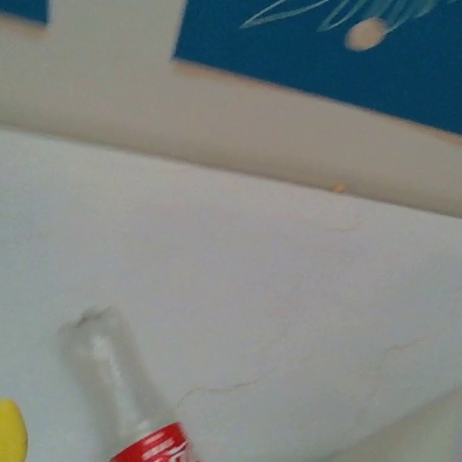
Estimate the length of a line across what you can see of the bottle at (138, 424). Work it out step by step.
Real span ≈ 6.2 cm
Opposite edges: (103, 439), (172, 411)
Apparent span = sqrt((172 - 103)^2 + (439 - 411)^2) = 74 px
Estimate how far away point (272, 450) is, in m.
0.425
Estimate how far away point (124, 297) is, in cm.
45.7
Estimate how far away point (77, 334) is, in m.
0.422
